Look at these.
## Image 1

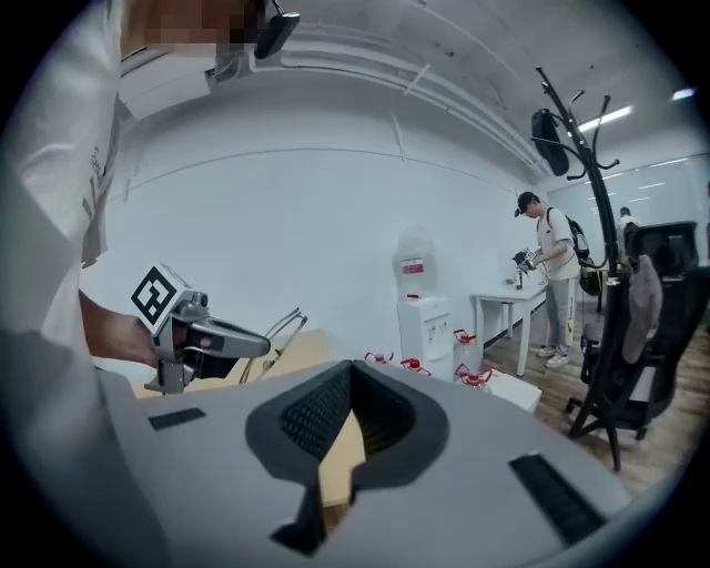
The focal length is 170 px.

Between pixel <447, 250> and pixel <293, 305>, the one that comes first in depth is pixel <293, 305>.
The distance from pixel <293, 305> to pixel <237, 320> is 15.9 in.
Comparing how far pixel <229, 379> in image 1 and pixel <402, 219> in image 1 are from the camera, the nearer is pixel <229, 379> in image 1.
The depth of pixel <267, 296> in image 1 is 41.5 in.
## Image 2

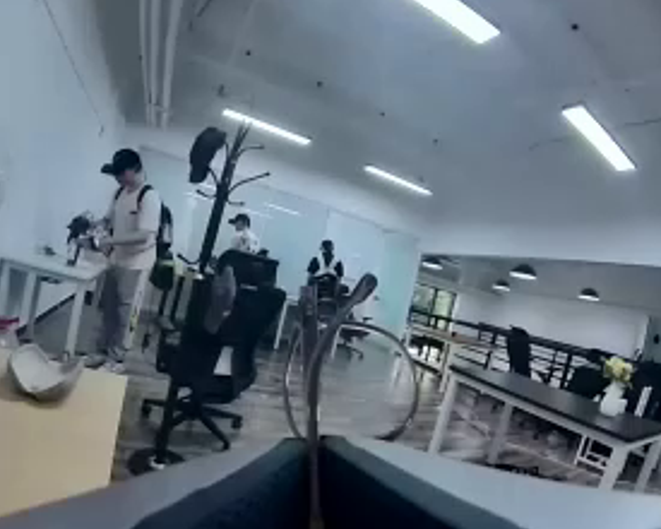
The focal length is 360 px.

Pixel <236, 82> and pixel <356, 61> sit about 77.3 in from each other.
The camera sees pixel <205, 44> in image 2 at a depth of 165.1 in.
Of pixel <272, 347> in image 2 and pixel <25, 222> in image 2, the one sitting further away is pixel <272, 347> in image 2.
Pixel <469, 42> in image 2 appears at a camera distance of 123.6 in.
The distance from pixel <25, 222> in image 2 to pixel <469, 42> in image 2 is 164.7 in.
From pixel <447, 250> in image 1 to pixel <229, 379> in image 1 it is 73.0 in.
